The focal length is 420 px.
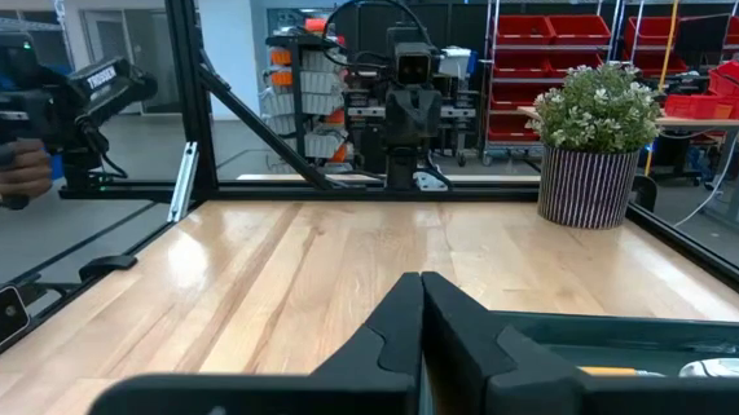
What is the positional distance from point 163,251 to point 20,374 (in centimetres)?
22.1

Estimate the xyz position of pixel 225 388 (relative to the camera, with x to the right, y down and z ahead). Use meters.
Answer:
(-0.012, 0.015, 0.035)

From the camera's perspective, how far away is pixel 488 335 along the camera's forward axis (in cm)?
6.9

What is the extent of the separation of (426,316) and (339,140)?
238.4cm

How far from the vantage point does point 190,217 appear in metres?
0.64

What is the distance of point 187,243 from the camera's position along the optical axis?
0.55 metres

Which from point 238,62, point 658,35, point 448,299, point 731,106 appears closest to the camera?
point 448,299

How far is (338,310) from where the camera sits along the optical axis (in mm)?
392

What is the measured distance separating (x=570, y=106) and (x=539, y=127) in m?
0.05

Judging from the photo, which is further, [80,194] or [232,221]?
[80,194]

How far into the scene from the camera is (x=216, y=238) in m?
0.56

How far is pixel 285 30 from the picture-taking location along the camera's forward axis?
215.1 centimetres

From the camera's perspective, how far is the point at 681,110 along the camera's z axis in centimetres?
195.0

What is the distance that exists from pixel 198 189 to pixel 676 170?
325.8 centimetres

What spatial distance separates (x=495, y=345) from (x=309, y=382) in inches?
1.57

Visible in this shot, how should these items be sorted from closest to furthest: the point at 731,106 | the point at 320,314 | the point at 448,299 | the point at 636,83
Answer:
the point at 448,299
the point at 320,314
the point at 636,83
the point at 731,106

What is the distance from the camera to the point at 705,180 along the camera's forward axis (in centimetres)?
275.9

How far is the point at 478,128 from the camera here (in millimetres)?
3428

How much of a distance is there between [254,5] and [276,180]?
4.04 metres

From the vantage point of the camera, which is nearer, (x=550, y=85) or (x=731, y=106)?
(x=731, y=106)

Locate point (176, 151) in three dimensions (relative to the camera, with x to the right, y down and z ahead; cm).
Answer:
(-175.4, -50.4, 383.4)

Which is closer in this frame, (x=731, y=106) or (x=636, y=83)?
(x=636, y=83)

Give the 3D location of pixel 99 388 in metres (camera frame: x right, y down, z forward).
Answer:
(-0.197, 0.132, 0.303)
